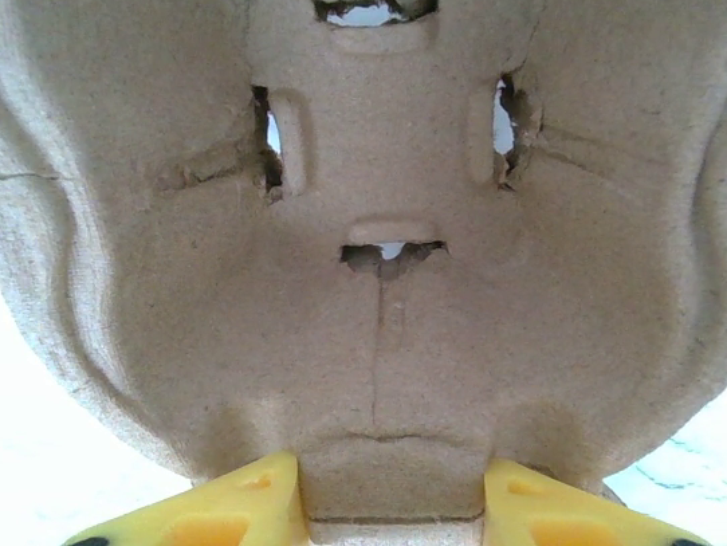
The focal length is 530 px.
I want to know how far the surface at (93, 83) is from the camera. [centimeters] 7.3
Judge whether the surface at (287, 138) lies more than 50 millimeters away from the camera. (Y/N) Y.
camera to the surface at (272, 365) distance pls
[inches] 3.8
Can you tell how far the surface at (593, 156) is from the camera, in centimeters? 8.5
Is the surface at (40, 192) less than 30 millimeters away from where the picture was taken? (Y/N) N.
